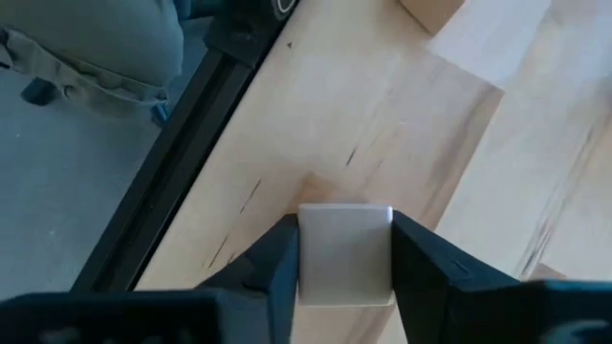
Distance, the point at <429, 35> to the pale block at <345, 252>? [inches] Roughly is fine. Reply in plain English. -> The point at <429, 35> and the pale block at <345, 252> sit about 4 in from each other.
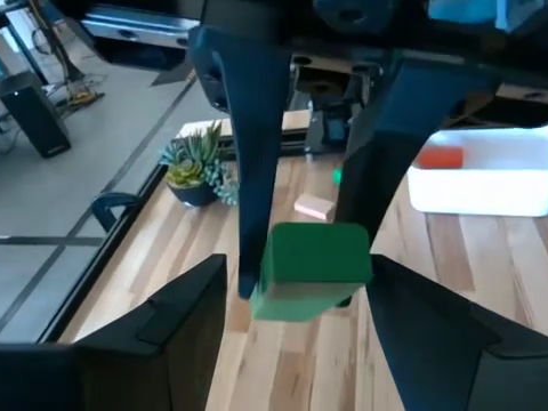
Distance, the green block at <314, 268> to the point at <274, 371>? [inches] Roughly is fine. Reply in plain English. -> The green block at <314, 268> and the point at <274, 371> sit about 14 in from each other.
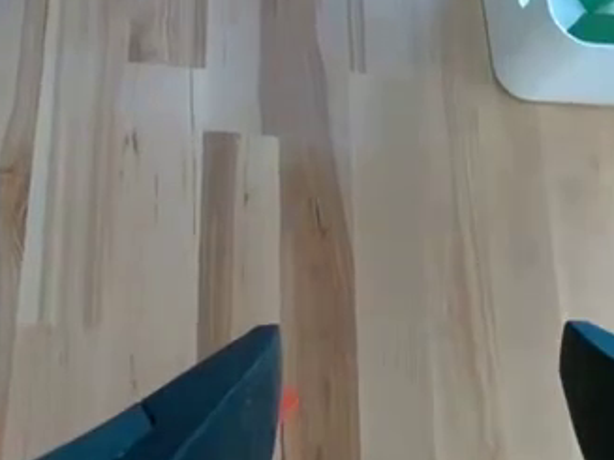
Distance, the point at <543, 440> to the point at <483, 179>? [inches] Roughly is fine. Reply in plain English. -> The point at <543, 440> and the point at <483, 179> sit about 7 in from each other.
